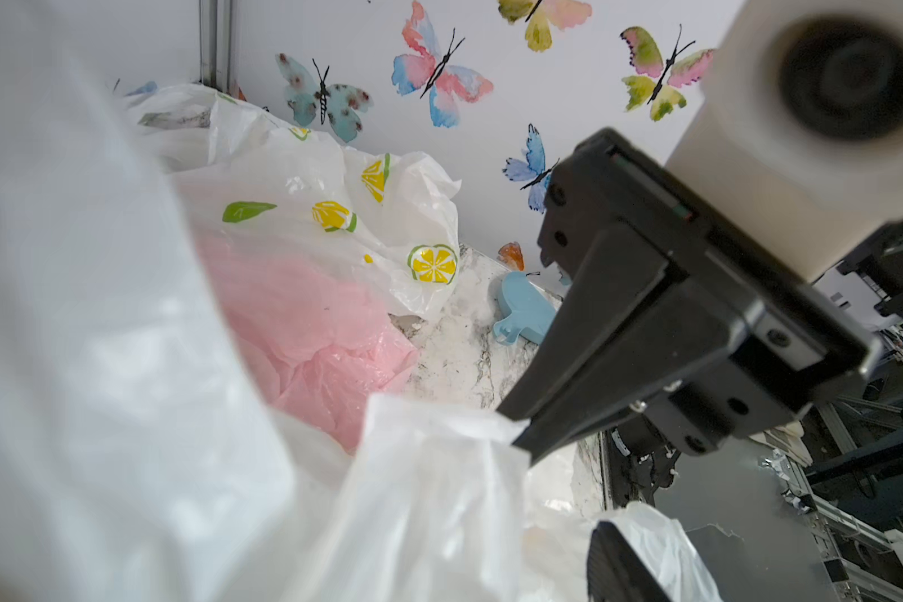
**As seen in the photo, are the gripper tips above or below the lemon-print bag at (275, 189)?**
Below

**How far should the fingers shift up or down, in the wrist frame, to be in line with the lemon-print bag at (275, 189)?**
2.4 cm up

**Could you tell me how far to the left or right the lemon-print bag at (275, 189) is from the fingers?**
22.5 cm to the left

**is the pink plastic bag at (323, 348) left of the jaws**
Yes

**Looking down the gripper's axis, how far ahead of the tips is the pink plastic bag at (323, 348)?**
About 20.4 cm

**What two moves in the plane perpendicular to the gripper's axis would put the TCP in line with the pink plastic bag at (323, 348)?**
13.4 cm to the left, then 7.1 cm down

